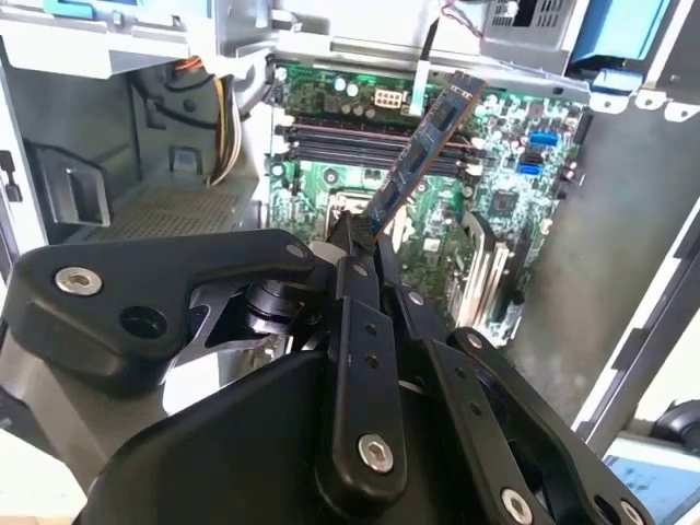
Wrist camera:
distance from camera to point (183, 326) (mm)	71
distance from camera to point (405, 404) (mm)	86
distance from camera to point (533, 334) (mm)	396
